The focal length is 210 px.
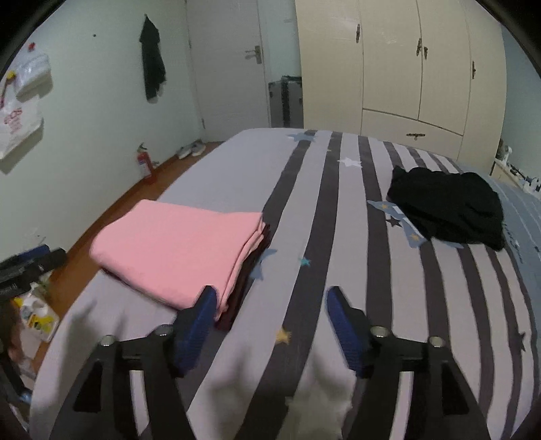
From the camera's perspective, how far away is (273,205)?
0.411 metres

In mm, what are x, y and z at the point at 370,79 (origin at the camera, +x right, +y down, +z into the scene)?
(603, -943, 904)

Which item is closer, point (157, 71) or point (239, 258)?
point (239, 258)

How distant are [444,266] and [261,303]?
310mm

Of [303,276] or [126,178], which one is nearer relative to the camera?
[303,276]

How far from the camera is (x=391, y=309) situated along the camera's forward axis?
0.233 metres

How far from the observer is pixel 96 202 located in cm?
116.2

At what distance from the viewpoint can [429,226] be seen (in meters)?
0.310

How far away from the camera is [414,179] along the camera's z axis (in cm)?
36.6

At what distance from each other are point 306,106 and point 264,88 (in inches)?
27.81

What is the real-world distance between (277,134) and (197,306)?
756mm

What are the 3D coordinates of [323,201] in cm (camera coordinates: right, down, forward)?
(10.4, -6.6, 40.5)

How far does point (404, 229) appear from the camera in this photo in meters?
0.334

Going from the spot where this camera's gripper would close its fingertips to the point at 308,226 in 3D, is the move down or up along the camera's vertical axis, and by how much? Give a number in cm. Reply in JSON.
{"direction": "up", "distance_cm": 5.2}

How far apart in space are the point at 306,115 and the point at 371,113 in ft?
1.421

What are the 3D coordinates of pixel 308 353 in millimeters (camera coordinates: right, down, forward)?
(41, 132, 206)

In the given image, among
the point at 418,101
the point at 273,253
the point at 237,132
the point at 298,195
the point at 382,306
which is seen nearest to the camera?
the point at 382,306

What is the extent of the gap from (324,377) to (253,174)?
45.9cm

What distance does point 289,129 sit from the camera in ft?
2.497

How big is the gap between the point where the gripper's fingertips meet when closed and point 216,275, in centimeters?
12.5

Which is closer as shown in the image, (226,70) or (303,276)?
(303,276)

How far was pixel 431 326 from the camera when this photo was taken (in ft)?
0.658

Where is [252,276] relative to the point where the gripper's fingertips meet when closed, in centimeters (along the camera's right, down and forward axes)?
(-2.7, 2.2, 16.1)

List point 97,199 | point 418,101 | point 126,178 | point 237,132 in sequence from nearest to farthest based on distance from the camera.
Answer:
point 418,101 < point 97,199 < point 126,178 < point 237,132

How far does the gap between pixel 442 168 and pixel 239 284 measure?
74.1cm

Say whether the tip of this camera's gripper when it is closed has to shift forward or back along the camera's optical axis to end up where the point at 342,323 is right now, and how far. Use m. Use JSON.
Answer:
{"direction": "back", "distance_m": 0.043}

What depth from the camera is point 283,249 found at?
326mm
